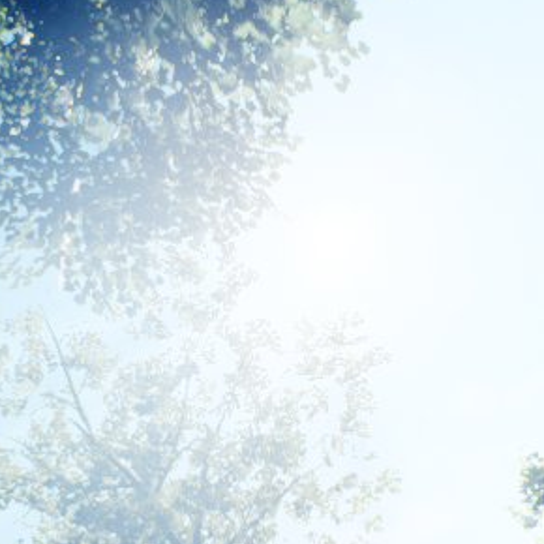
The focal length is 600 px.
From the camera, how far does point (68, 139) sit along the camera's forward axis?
677 inches

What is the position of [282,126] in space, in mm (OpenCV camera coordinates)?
(255, -4569, 20121)

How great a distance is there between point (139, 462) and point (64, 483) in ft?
7.48

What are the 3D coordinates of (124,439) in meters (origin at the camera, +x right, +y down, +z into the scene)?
(-4.63, 5.29, 18.02)

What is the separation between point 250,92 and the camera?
2335 centimetres

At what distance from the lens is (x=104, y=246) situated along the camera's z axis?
17371 mm

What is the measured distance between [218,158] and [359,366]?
9163mm

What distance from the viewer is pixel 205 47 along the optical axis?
46.7 ft

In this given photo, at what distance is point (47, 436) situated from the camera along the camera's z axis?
58.2 feet

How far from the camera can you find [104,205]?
60.8 feet

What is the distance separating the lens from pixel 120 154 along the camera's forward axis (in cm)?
1798

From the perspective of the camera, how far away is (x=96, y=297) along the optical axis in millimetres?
16523

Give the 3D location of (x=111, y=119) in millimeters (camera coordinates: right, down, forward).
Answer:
(-5351, -4883, 20212)

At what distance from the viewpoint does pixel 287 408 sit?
19.9m
